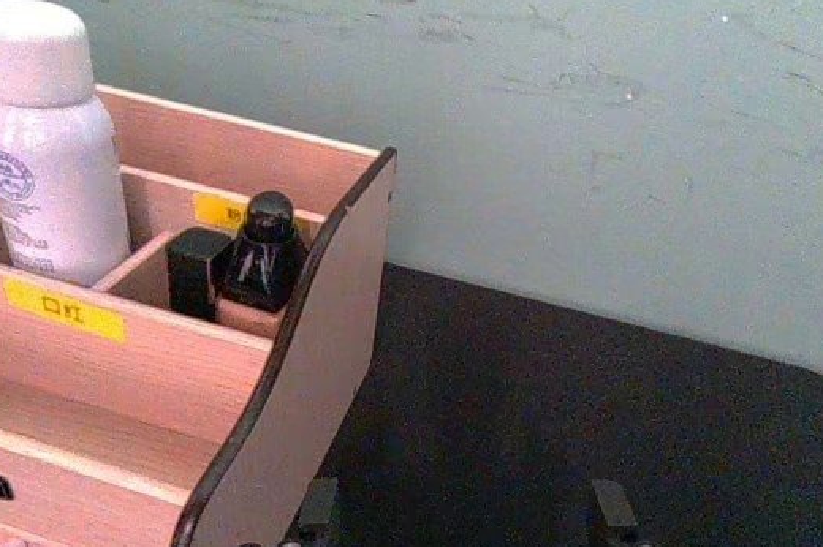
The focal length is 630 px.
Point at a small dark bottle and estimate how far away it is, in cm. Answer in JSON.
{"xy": [269, 252], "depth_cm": 22.7}
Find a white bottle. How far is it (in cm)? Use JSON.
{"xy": [45, 127], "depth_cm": 21.3}
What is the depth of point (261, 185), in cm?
31.6
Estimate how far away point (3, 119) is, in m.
0.21
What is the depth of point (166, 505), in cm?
18.3
